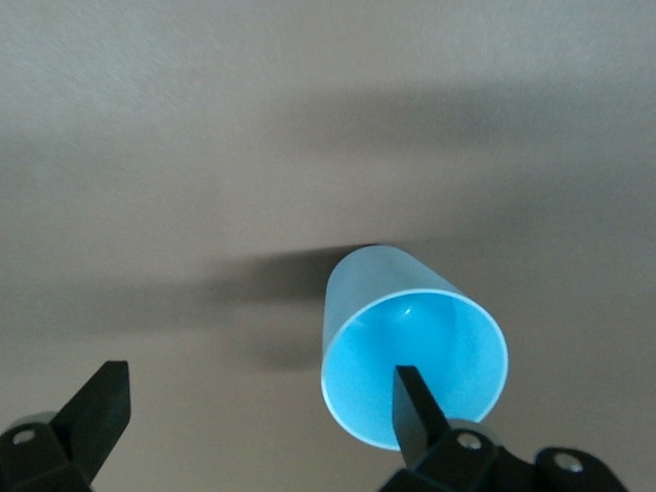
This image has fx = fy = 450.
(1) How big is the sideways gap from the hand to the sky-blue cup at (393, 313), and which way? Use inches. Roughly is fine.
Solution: Roughly 3 in right for the sky-blue cup at (393, 313).
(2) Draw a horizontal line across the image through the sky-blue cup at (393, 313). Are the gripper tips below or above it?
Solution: The gripper tips appear below the sky-blue cup at (393, 313) in the image.
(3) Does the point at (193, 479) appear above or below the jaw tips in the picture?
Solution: The point at (193, 479) appears below the jaw tips in the picture.
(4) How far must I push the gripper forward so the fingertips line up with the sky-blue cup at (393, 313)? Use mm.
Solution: Roughly 101 mm.
